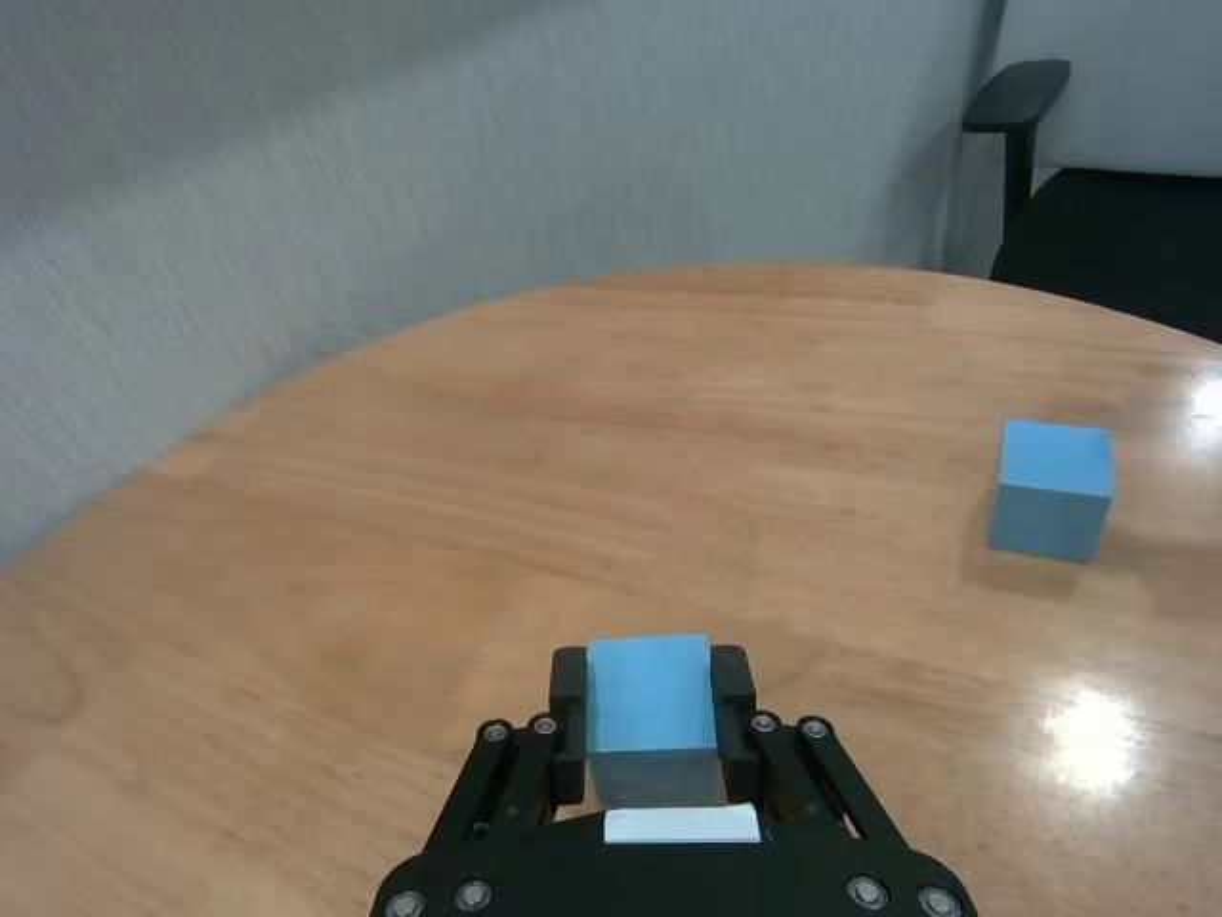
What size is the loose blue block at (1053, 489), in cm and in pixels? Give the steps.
Real span ~ 4.2 cm
Endpoints: (1044, 557), (1063, 425)
Apparent span = sqrt((1063 - 1044)**2 + (557 - 425)**2) = 133 px
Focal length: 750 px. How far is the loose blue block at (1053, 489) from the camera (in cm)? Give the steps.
Depth = focal length * real span / apparent span = 750 * 4.2 / 133 = 23.7 cm
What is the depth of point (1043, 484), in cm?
22.0
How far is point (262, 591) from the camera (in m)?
0.294
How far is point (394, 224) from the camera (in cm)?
45.1
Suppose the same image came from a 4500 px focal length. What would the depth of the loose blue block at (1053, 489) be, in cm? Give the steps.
Depth = focal length * real span / apparent span = 4500 * 4.2 / 133 = 142.1 cm
